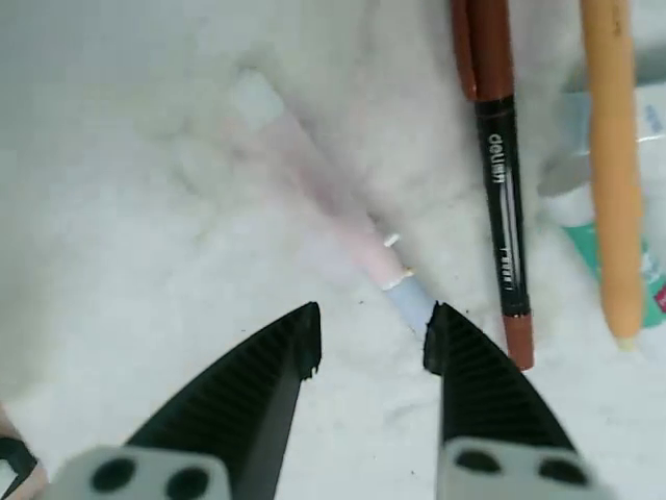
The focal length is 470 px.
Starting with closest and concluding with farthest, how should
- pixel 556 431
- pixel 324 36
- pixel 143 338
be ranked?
pixel 556 431, pixel 324 36, pixel 143 338

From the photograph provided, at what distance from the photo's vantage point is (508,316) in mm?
185

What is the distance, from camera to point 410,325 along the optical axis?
192 millimetres

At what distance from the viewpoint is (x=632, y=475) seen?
0.760ft

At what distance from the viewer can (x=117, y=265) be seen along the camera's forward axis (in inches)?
6.98

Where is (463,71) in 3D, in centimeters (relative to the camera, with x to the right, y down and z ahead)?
(3.8, -5.7, 15.0)

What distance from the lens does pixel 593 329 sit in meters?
0.197

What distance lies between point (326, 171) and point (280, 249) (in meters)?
0.034

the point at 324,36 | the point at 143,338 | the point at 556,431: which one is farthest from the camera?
the point at 143,338

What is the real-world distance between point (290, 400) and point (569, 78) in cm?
13.6

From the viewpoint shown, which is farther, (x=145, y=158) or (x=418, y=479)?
(x=418, y=479)

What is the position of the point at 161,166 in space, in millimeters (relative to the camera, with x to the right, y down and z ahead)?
(-64, -30, 165)

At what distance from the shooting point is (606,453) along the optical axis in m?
0.225

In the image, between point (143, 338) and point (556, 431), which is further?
point (143, 338)

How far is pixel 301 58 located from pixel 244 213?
5.7 cm

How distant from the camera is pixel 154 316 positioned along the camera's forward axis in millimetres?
187

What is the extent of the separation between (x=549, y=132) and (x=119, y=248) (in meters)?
0.161

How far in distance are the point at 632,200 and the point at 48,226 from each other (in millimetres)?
198

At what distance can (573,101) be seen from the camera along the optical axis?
0.160 metres

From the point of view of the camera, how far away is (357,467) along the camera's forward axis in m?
0.220

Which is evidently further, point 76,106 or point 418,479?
point 418,479

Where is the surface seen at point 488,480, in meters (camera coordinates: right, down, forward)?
(0.025, 0.039, 0.080)

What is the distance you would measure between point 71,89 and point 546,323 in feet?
0.643
